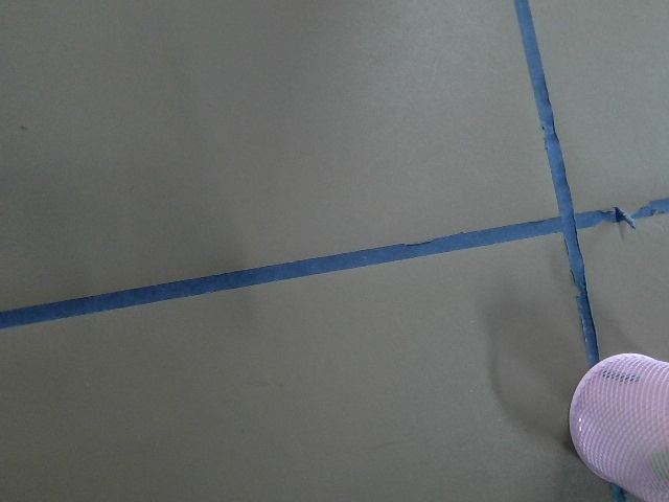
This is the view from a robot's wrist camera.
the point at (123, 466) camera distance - 0.283 metres
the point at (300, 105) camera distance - 0.306 metres
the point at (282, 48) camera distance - 0.307 metres
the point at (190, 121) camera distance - 0.299 metres
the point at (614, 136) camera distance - 0.323 metres
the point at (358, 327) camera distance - 0.300 metres
